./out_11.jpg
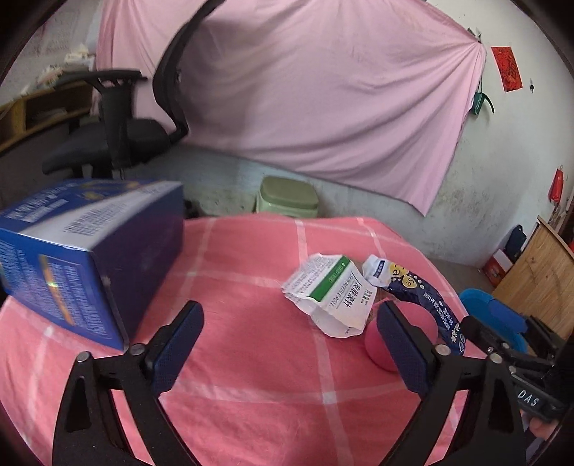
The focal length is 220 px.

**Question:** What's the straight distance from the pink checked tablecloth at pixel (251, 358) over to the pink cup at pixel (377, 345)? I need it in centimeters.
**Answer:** Roughly 9 centimeters

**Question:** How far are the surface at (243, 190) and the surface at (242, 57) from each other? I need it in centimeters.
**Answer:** Roughly 64 centimeters

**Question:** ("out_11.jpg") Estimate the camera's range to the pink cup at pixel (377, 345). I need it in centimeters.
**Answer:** Roughly 14 centimeters

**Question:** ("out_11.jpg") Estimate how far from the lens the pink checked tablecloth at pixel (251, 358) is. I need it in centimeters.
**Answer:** Roughly 13 centimeters

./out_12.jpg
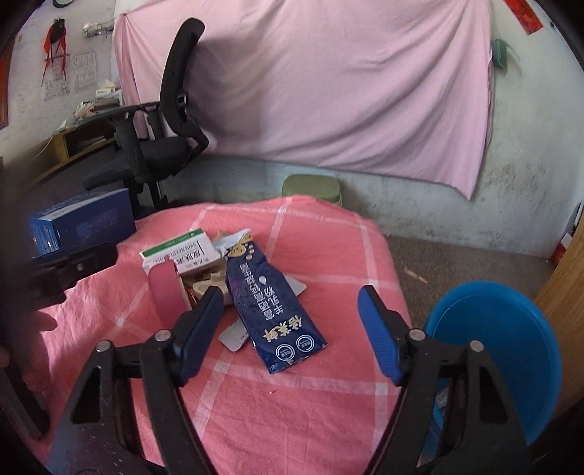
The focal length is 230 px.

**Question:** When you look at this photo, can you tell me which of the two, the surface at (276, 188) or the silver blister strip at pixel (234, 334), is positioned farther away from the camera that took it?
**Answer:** The surface at (276, 188)

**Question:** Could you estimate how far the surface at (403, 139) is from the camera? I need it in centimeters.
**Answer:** Roughly 79 centimeters

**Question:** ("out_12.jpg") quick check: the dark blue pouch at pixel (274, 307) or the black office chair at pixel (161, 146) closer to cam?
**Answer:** The dark blue pouch

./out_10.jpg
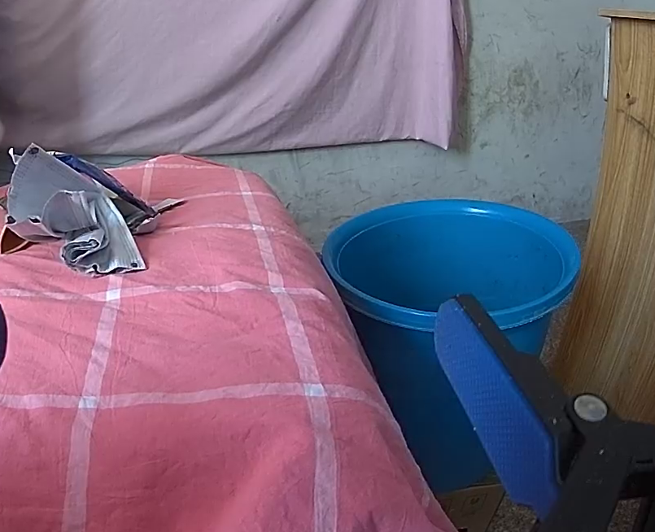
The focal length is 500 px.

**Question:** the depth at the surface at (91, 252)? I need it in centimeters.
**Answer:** Roughly 32 centimeters

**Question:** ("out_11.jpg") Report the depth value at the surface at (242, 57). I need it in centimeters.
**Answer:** Roughly 64 centimeters

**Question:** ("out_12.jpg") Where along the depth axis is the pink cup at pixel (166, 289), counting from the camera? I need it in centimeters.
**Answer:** Roughly 13 centimeters

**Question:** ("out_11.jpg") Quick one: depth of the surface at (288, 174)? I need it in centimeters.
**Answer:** Roughly 99 centimeters

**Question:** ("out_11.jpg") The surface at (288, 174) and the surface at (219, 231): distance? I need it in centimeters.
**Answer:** Roughly 82 centimeters

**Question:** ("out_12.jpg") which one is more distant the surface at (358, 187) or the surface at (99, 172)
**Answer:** The surface at (358, 187)

